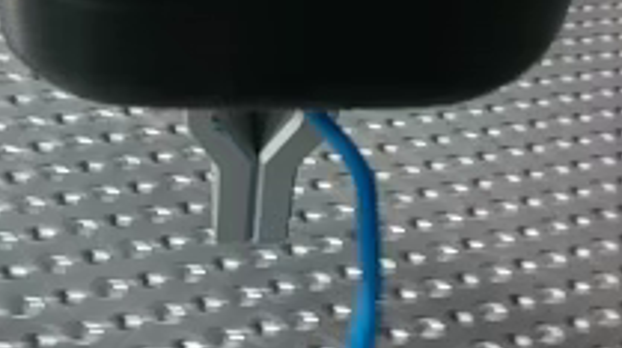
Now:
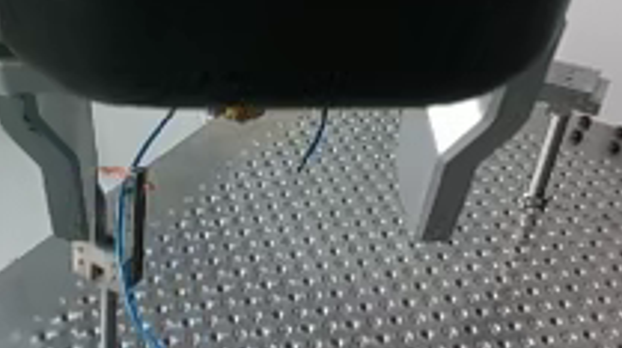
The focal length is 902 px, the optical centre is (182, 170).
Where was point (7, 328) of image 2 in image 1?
out of view
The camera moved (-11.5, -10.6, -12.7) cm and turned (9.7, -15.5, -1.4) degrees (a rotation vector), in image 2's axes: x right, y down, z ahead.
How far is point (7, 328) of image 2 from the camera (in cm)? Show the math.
Same point in image 1: out of view, so can't triangulate
Depth ~ 53.2 cm
